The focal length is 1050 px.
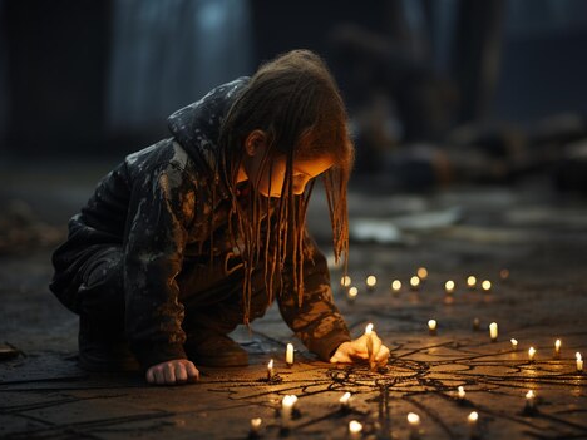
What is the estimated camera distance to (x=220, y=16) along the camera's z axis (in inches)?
1892

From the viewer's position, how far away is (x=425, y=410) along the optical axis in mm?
2990

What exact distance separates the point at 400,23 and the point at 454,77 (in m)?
1.61

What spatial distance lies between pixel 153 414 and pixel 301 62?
47.0 inches

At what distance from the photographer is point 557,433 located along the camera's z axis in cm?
275

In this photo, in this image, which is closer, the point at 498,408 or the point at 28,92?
the point at 498,408

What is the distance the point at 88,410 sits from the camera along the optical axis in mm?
3070

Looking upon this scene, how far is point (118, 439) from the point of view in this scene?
2759mm

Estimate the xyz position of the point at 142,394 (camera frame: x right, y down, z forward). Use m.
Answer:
(-0.47, 0.54, 3.26)

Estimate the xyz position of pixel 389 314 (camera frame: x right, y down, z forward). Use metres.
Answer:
(0.44, 0.44, 4.88)

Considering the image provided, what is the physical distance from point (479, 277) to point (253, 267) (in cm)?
267

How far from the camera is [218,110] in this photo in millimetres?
3421

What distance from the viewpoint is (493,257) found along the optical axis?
23.3 feet

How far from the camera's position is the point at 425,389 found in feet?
10.7

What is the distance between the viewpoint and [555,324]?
452 centimetres

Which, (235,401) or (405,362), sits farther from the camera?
(405,362)

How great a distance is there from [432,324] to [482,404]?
1.18 meters

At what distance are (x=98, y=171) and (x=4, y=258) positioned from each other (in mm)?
11243

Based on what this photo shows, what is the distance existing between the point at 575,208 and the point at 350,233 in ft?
12.0

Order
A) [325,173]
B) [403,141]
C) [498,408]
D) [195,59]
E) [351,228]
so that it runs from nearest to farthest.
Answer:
[498,408] < [325,173] < [351,228] < [403,141] < [195,59]

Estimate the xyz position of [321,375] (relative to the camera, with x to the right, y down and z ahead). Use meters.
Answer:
(0.09, 0.52, 3.49)

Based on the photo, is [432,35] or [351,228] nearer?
[351,228]

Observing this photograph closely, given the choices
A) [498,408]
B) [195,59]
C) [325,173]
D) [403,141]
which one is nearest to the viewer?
[498,408]
